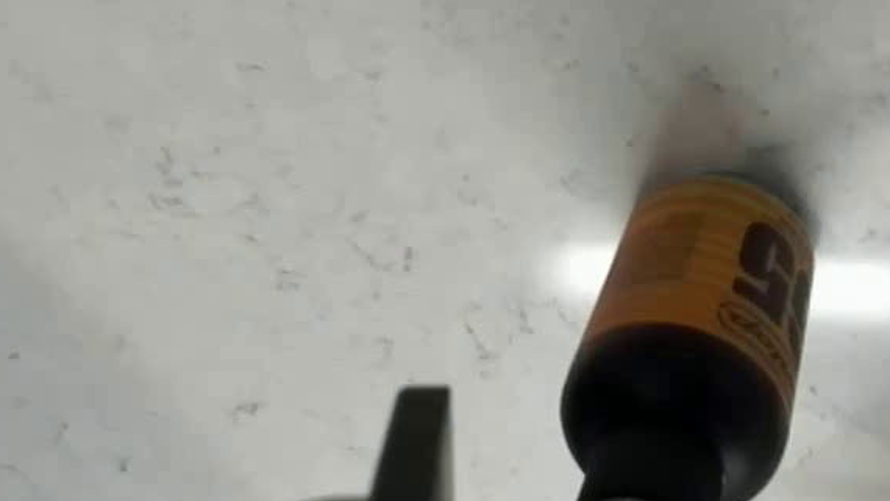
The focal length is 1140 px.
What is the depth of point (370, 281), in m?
0.34
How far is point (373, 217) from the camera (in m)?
0.33
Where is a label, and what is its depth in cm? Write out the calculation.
Pixel: (709, 270)
Opposite edges: (617, 250), (806, 305)
Span in the image = sqrt((806 - 617)**2 + (305 - 250)**2) = 197 px
True span ~ 4.5 cm
Distance = focal length * true span / span in the image = 1140 * 4.5 / 197 = 26.0 cm
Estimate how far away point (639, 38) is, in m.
0.27
